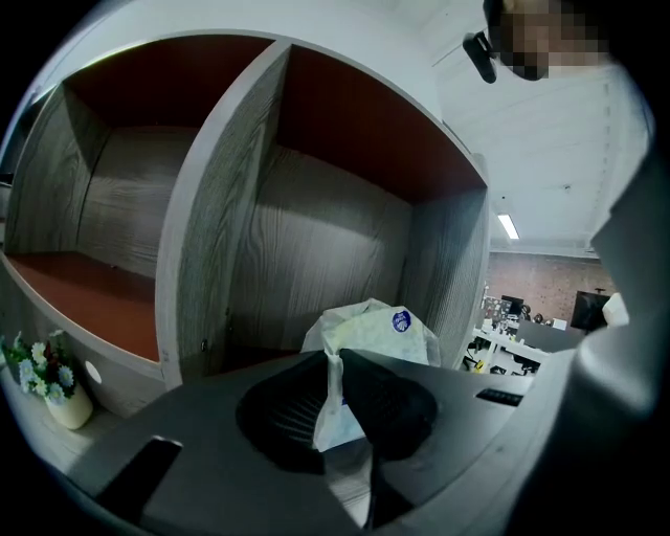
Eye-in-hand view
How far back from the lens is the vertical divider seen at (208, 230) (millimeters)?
about 71 mm
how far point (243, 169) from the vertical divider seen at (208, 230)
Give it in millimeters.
about 59 mm
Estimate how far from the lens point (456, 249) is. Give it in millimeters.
about 178 mm
